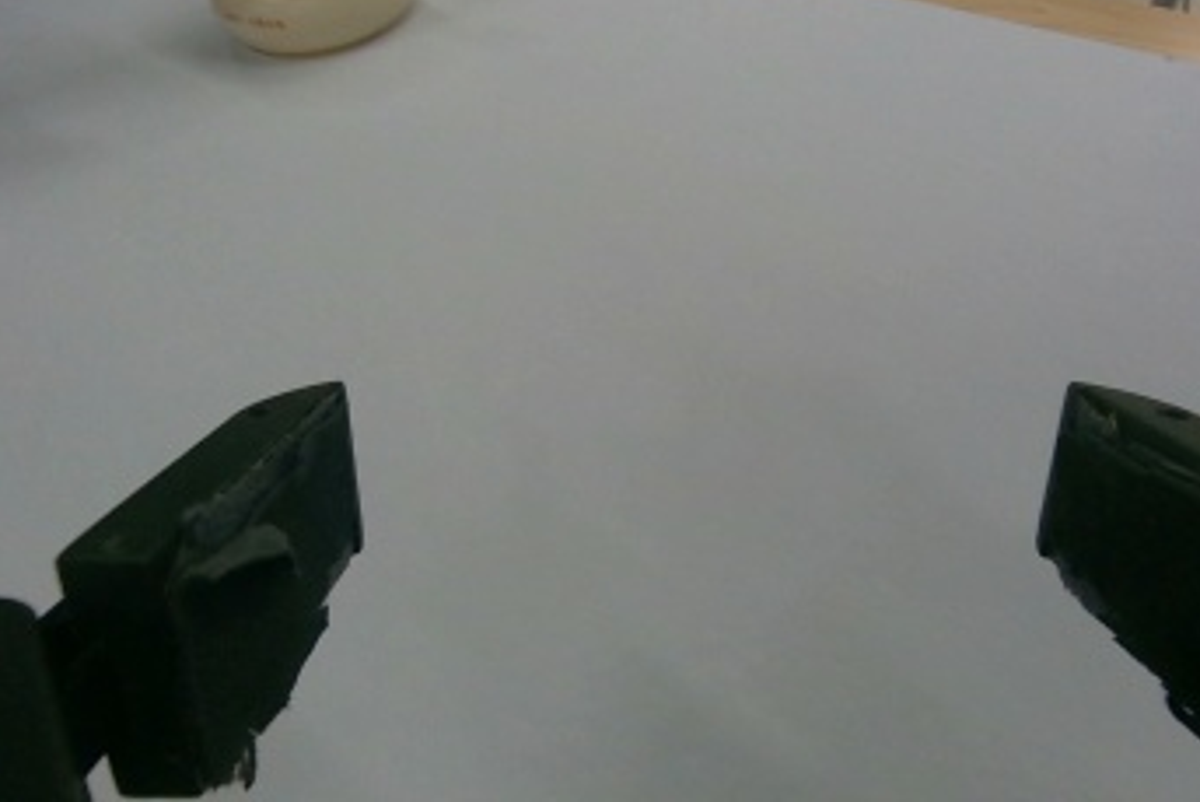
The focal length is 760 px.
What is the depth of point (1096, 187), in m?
0.266
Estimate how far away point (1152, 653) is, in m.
0.075
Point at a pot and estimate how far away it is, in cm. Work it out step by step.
Position in the image: (309, 1)
Edge pixels: (215, 8), (411, 8)
Apparent size = 411 - 215 = 196 px
Real size ≈ 9.3 cm
Depth = focal length × real size / apparent size = 760 × 9.3 / 196 = 36.1 cm
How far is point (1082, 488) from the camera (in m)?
0.082
